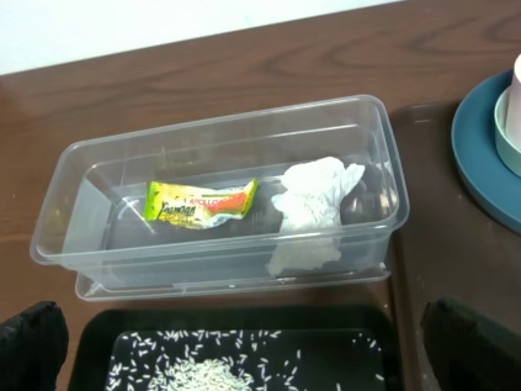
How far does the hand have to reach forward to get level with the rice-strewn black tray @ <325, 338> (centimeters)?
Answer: 18 cm.
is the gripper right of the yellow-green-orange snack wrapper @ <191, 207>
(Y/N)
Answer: Y.
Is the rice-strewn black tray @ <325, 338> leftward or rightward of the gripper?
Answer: Right.
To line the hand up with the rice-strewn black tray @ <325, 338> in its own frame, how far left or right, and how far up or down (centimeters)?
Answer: 7 cm to the right, then 20 cm down.
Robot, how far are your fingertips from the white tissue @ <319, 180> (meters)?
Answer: 0.31 m.
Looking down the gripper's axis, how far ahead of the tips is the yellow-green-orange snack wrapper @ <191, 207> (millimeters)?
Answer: 299 mm.
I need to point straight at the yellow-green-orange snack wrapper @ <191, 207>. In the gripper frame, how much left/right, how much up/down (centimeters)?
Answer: 5 cm to the left, then 14 cm down.
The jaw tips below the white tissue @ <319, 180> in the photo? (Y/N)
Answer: Y.
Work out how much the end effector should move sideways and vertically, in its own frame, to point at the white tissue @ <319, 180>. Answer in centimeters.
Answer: 8 cm to the right, then 10 cm down.
